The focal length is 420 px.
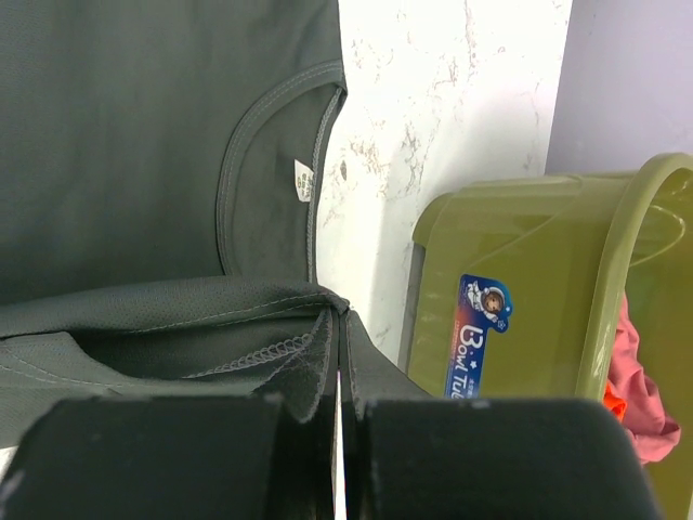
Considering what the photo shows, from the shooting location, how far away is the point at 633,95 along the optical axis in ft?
1.540

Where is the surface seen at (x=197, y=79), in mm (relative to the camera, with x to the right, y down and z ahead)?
(-82, -102, 236)

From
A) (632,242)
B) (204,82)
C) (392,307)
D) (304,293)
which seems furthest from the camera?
(392,307)

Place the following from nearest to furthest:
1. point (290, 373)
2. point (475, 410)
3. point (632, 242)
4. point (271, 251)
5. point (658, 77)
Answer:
1. point (475, 410)
2. point (290, 373)
3. point (632, 242)
4. point (271, 251)
5. point (658, 77)

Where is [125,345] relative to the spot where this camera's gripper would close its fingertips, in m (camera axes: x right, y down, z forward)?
(-0.098, 0.018, 0.043)

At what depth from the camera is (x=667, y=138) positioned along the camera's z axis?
17.46 inches

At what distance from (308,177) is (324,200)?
0.021 meters

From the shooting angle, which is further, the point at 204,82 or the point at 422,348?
the point at 422,348

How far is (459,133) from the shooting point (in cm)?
37.6

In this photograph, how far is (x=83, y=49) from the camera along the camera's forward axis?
202 millimetres

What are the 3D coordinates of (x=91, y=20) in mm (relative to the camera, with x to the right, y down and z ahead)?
(-122, -117, 203)

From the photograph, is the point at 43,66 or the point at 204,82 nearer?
the point at 43,66

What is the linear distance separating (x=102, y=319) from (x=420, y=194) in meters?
0.256

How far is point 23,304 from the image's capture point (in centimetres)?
18.3

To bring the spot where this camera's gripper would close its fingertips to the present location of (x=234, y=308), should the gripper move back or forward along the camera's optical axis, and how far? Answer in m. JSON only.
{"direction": "forward", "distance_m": 0.041}

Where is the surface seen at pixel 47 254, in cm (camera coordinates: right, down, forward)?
(-14.5, -0.3, 20.4)

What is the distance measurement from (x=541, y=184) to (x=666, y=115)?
283mm

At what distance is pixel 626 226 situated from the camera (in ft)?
0.695

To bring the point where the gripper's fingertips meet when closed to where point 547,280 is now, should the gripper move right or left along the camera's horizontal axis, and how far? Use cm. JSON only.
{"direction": "right", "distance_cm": 12.1}

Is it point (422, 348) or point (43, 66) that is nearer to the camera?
point (43, 66)

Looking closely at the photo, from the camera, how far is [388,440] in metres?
0.032

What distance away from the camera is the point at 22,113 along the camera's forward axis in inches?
7.54

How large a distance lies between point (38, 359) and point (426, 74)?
32.0 centimetres

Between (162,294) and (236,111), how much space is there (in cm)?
12.5

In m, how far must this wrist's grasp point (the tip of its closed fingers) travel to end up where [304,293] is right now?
0.040

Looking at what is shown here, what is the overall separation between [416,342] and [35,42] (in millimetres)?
295

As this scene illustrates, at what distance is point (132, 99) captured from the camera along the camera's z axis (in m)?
0.218
